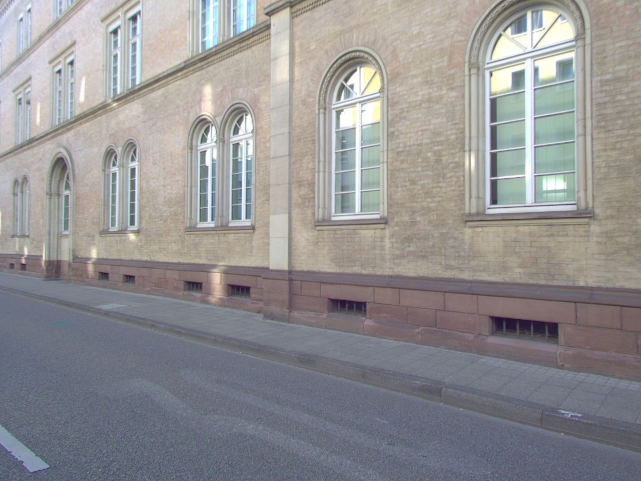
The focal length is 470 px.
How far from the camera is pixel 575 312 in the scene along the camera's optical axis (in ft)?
18.0

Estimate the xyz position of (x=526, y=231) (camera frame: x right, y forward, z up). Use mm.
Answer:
(2583, 5961, 113)

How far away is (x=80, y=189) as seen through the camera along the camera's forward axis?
16.9m

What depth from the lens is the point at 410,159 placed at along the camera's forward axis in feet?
23.4

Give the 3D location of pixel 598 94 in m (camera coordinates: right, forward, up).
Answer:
(3.18, 5.41, 1.63)

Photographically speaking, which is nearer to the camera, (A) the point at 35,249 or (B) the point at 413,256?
(B) the point at 413,256

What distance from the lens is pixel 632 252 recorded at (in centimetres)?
517

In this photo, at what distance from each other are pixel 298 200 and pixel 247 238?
203cm

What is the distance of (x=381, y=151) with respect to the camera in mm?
8365

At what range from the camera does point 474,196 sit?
252 inches

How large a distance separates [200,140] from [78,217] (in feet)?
25.2

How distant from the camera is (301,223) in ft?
28.5

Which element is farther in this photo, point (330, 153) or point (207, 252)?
point (207, 252)

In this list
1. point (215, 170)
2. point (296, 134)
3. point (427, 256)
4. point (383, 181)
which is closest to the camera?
point (427, 256)

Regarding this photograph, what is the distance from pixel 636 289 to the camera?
16.9 feet

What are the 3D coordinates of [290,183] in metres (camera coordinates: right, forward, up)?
(-0.56, 8.79, 1.03)

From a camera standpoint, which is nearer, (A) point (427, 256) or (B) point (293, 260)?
(A) point (427, 256)

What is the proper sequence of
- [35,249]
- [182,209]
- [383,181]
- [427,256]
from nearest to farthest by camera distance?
1. [427,256]
2. [383,181]
3. [182,209]
4. [35,249]

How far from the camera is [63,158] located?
18.0 meters

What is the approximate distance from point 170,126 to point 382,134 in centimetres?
726

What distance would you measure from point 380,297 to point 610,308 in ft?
10.2

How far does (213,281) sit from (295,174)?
3666 millimetres

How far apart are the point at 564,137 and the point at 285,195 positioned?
4.70 meters
